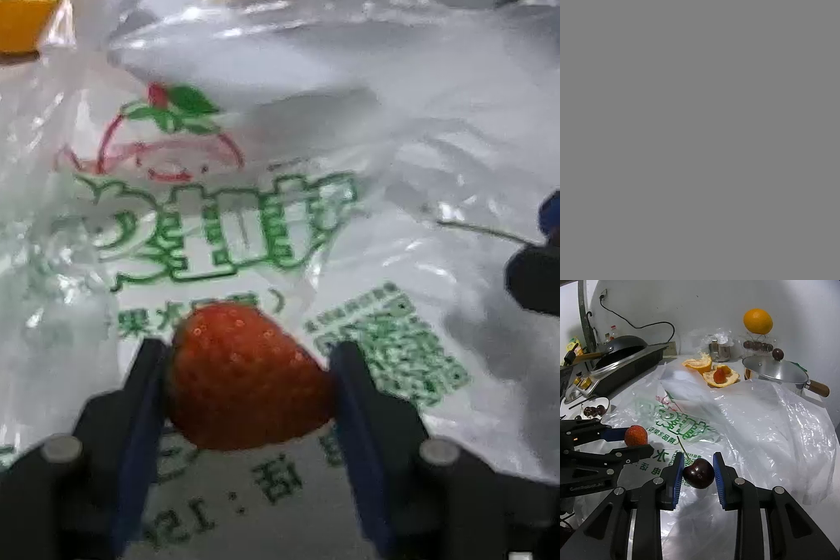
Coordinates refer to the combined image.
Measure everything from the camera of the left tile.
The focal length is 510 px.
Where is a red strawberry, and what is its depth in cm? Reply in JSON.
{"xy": [247, 386], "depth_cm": 9.8}
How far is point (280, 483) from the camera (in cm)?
13.6
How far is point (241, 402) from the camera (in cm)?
9.7
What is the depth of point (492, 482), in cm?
6.6
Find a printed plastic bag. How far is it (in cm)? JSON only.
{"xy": [168, 224], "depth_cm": 19.8}
